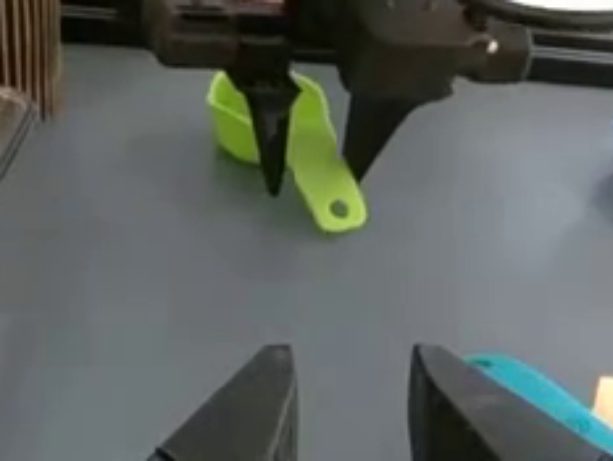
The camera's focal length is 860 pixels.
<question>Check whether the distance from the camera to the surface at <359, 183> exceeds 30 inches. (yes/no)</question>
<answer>no</answer>
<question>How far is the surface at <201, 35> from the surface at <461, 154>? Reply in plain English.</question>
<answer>8.5 inches</answer>
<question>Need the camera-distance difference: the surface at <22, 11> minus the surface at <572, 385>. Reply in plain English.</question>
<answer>The gap is 3.8 inches.</answer>
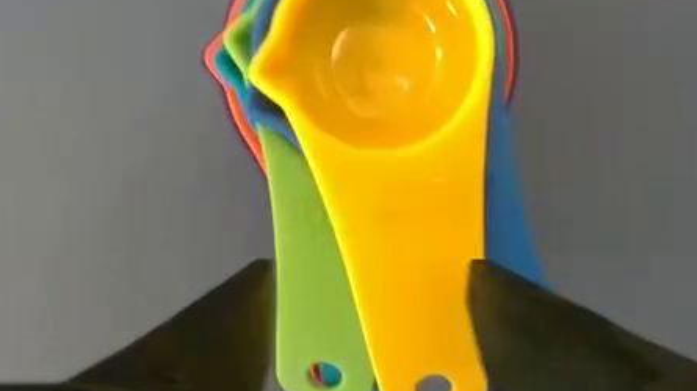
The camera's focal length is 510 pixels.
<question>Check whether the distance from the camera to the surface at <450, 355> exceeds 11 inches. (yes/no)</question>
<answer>no</answer>
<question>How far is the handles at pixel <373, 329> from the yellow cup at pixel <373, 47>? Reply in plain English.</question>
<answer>2.7 inches</answer>
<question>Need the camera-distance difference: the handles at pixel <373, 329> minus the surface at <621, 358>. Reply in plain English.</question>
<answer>The gap is 2.4 inches.</answer>
